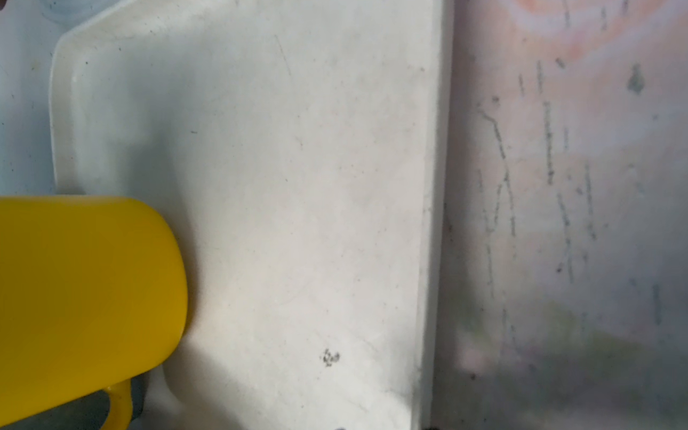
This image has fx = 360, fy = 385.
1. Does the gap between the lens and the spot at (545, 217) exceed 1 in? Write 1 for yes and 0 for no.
1
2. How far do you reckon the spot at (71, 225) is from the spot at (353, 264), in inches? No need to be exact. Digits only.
5
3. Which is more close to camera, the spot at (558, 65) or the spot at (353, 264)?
spot at (558, 65)
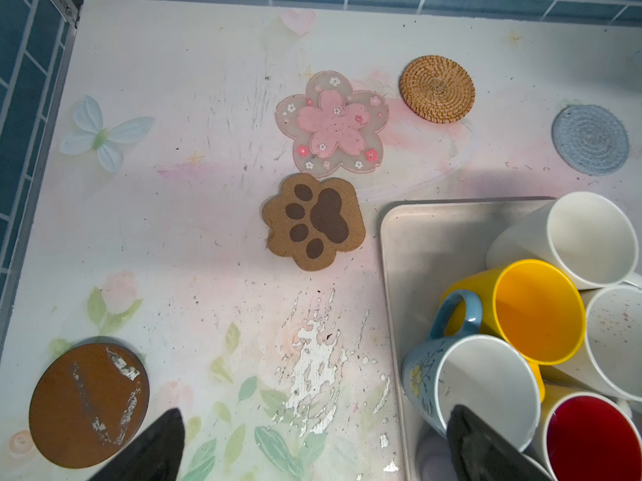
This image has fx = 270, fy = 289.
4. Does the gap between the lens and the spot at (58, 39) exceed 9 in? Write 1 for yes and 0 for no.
1
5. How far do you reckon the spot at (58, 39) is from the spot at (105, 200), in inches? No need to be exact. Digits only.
12
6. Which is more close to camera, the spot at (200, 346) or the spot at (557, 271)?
spot at (557, 271)
